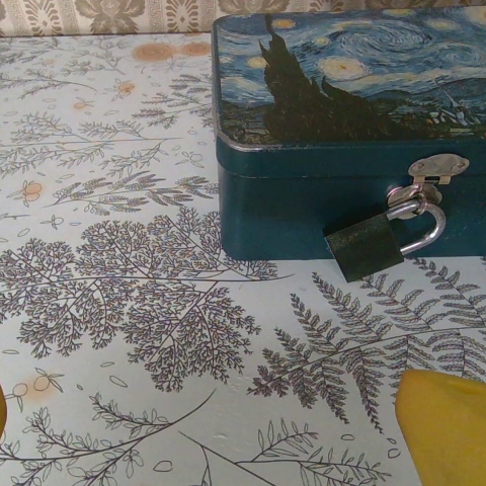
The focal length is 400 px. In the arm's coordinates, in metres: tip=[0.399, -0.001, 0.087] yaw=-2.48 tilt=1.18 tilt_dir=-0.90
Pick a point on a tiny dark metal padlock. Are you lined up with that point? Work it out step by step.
Tiny dark metal padlock: at (366, 248)
Where the gripper would land if it went straight down: (207, 468)
Gap right in the picture ≈ 0.078 m
Gap up in the picture ≈ 0.084 m
Picture right, in the arm's axes = (cos(yaw), sin(yaw)) = (cos(-2.48), sin(-2.48)) = (-0.789, -0.614)
Picture up, in the arm's axes = (-sin(yaw), cos(yaw)) = (0.614, -0.789)
Move = gap right · picture right + gap up · picture up = 0.078 · (-0.789, -0.614) + 0.084 · (0.614, -0.789) = (-0.010, -0.114) m
Goal = tip + move = (0.399, -0.001) + (-0.010, -0.114) = (0.389, -0.115) m
Distance to move = √((-0.010)² + (-0.114)²) = 0.114 m
Lined up (within 0.02 m)? 0.114 ≥ 0.02, so no
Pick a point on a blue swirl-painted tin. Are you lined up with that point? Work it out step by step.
Blue swirl-painted tin: at (331, 101)
Where the gripper would land if it went straight down: (207, 468)
Gap right in the picture ≈ 0.060 m
Gap up in the picture ≈ 0.122 m
Picture right, in the arm's axes = (cos(yaw), sin(yaw)) = (cos(-2.48), sin(-2.48)) = (-0.789, -0.614)
Picture up, in the arm's axes = (-sin(yaw), cos(yaw)) = (0.614, -0.789)
Move = gap right · picture right + gap up · picture up = 0.060 · (-0.789, -0.614) + 0.122 · (0.614, -0.789) = (0.028, -0.133) m
Goal = tip + move = (0.399, -0.001) + (0.028, -0.133) = (0.427, -0.134) m
Distance to move = √(0.028² + (-0.133)²) = 0.136 m
Lined up (within 0.02 m)? 0.136 ≥ 0.02, so no
